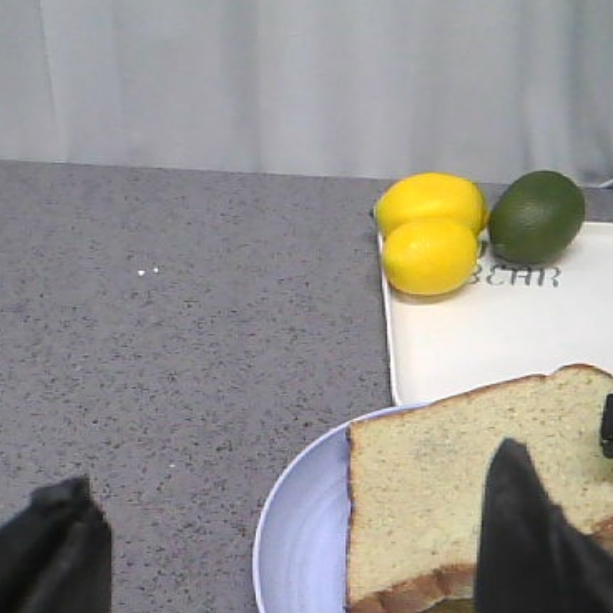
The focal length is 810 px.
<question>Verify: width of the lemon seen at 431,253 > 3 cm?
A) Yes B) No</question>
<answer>A</answer>
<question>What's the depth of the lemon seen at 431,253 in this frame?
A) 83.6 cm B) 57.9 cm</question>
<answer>B</answer>
